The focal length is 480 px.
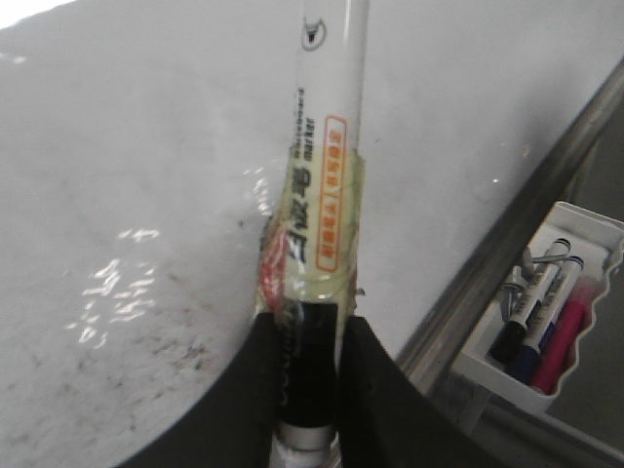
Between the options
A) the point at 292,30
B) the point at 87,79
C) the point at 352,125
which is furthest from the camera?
the point at 292,30

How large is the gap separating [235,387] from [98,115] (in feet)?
0.333

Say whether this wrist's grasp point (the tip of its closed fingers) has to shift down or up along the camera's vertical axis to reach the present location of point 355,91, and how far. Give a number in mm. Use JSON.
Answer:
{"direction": "up", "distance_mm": 59}

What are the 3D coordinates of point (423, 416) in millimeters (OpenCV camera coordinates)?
(17, 31, 74)

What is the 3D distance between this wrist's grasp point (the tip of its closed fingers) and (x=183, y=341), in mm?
48

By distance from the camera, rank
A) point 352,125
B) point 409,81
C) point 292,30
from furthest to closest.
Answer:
point 409,81
point 292,30
point 352,125

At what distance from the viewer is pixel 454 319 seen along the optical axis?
204mm

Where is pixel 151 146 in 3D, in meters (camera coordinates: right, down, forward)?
(-0.051, -0.021, 0.152)

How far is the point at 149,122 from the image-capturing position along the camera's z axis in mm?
154

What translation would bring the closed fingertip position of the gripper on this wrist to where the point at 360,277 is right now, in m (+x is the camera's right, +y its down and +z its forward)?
(0.019, -0.009, 0.071)

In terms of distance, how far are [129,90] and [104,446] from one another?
0.103 metres

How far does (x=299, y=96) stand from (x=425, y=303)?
130 mm

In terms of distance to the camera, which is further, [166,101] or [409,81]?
[409,81]

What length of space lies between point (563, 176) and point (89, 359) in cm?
25.8

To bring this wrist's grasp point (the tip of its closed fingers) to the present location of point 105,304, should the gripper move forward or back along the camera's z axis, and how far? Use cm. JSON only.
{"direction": "forward", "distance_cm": 1.9}

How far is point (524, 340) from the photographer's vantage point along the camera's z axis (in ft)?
1.238

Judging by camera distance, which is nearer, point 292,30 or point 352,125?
point 352,125

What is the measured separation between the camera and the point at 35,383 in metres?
0.122

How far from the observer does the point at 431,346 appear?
0.194m

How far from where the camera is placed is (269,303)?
114 mm

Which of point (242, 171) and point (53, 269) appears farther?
point (242, 171)

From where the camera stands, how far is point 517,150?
10.47 inches

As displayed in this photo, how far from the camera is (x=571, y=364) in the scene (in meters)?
0.356

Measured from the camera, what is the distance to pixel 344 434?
0.099 m

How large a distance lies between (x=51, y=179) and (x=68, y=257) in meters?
0.022

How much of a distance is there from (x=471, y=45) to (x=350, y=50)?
192 millimetres

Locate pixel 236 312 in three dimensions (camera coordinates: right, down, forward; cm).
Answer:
(-2.5, 3.2, 15.6)
